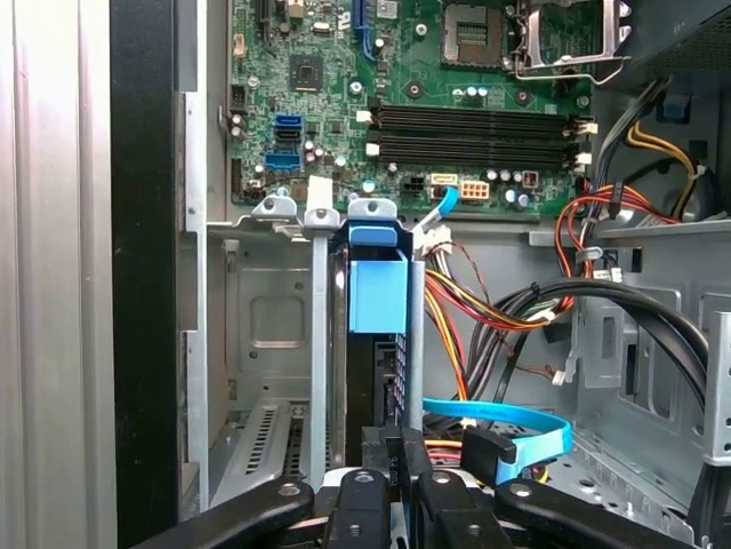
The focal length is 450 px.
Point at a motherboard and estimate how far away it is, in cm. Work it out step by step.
Location: (394, 100)
Edge pixels: (229, 109), (589, 109)
Span in the image = 589 - 229 = 360 px
Physical span: about 24.8 cm
Distance from the camera = focal length * physical span / span in the image = 450 * 24.8 / 360 = 31.0 cm
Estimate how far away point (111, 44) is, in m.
0.136
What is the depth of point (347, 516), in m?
0.094
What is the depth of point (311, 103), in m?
0.300
